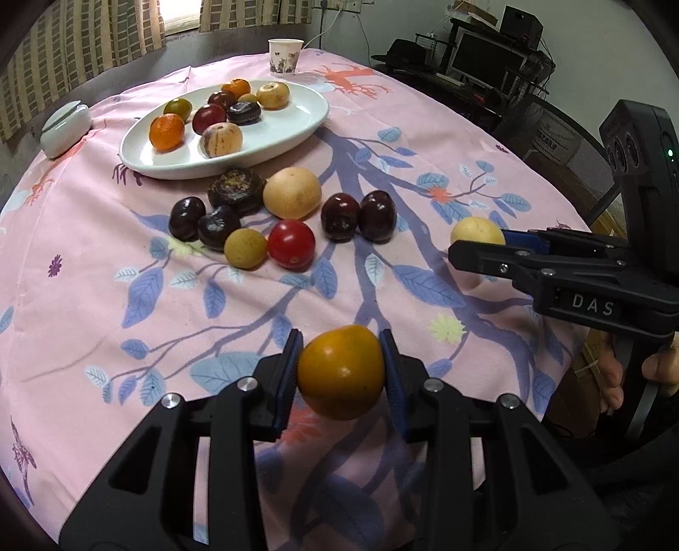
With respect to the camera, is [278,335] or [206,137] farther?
[206,137]

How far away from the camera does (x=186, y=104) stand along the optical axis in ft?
0.83

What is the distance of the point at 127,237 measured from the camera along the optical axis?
6.50 inches

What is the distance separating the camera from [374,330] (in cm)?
14.9

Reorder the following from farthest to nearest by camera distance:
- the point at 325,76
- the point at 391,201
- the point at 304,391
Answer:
the point at 325,76 > the point at 391,201 > the point at 304,391

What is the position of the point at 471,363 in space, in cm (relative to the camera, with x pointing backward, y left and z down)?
(-12.3, -7.2, 5.2)

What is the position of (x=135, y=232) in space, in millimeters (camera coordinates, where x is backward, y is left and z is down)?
(-165, 168, -30)

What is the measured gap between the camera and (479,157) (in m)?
0.29

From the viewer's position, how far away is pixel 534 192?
26.2 cm

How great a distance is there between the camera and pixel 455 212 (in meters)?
0.22

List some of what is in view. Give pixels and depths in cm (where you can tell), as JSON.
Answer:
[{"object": "lidded white jar", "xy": [65, 126]}, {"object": "orange-yellow fruit", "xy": [341, 373], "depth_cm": 8.9}, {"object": "paper cup", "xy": [285, 55], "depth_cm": 38.0}, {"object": "white oval plate", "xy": [296, 131]}]

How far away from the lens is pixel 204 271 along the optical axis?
0.15 meters

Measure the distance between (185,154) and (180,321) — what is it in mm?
195

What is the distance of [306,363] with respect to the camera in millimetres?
96

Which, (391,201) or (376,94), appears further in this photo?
(376,94)

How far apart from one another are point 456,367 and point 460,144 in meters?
0.30

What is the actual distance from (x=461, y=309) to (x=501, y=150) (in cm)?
32.5

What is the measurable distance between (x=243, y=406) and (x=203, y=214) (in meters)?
0.15
